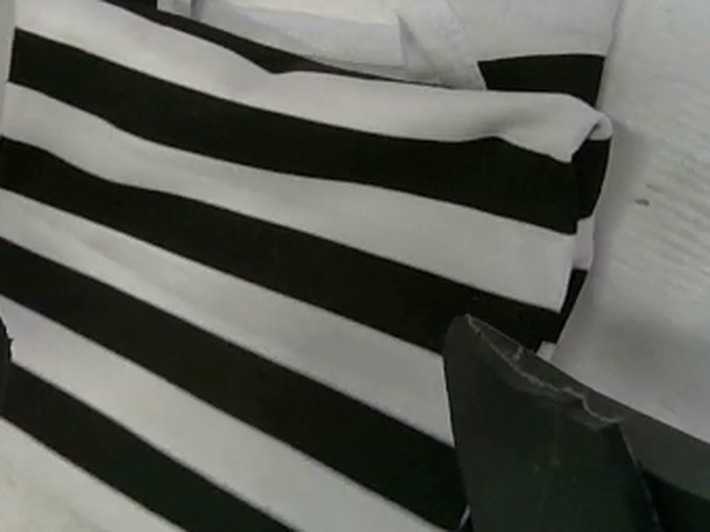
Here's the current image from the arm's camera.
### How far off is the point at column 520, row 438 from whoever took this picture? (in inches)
4 inches

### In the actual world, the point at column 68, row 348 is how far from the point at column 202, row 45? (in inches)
4 inches

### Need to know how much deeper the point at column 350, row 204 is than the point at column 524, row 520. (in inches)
5 inches

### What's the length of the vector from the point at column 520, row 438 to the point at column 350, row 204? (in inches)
5 inches

